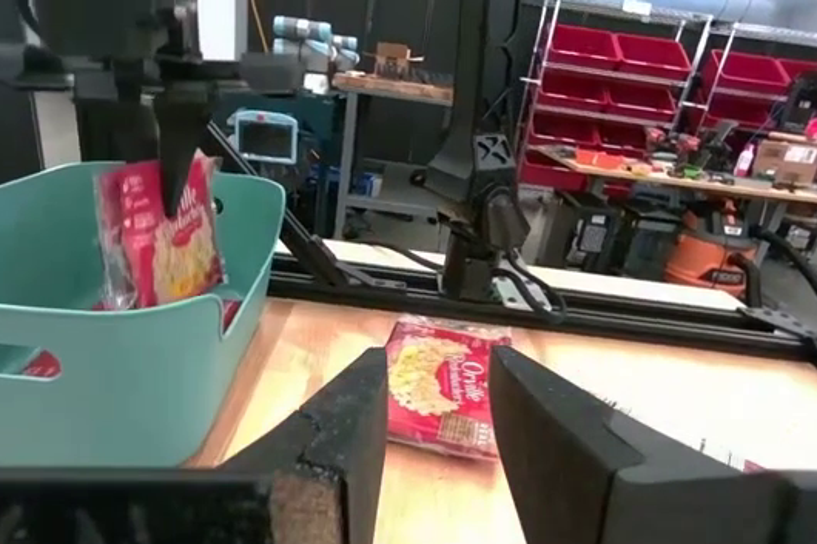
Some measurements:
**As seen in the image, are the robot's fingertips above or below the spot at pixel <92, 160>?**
The robot's fingertips appear below the spot at pixel <92, 160> in the image.

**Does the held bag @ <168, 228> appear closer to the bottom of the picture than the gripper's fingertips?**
No.

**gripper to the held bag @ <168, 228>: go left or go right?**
Left, as far as I can tell.

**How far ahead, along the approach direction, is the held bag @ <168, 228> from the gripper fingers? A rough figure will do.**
Roughly 210 millimetres ahead of the tips.

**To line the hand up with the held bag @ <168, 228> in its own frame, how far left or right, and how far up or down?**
The gripper should go 149 millimetres left and 24 millimetres down.

